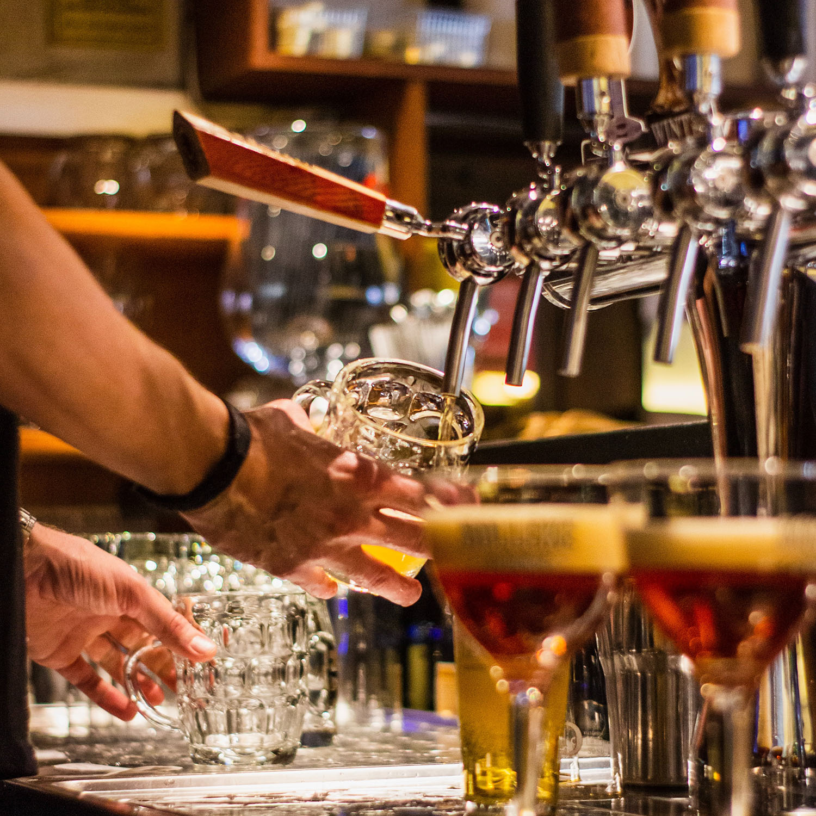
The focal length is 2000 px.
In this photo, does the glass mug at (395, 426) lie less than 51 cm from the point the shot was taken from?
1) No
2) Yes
1)
